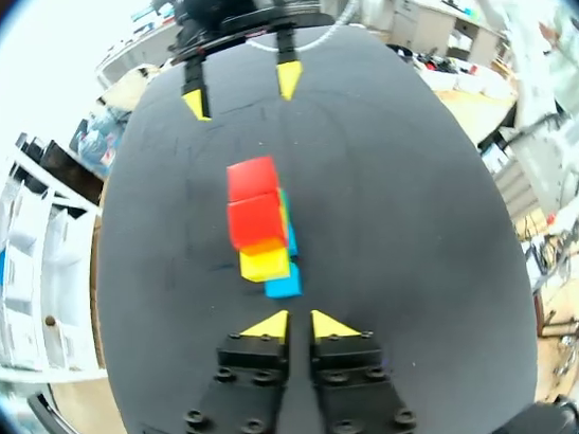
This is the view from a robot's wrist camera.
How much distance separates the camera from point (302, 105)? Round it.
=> The camera is separated from point (302, 105) by 13 in.
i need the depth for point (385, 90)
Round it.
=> The distance from the camera to point (385, 90) is 13 in.
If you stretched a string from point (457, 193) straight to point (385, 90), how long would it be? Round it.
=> distance from point (457, 193) to point (385, 90) is roughly 9 in
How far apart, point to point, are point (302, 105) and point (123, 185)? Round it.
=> The direct distance between point (302, 105) and point (123, 185) works out to 14 in.
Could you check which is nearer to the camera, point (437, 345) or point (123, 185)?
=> Of point (437, 345) and point (123, 185), the one in front from the camera's view is point (437, 345).
